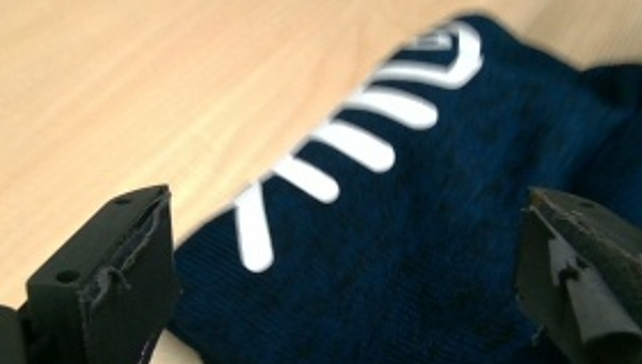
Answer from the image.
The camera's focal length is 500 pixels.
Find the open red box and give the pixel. not in frame
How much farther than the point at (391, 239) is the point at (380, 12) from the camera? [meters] 0.103
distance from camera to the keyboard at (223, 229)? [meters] not in this picture
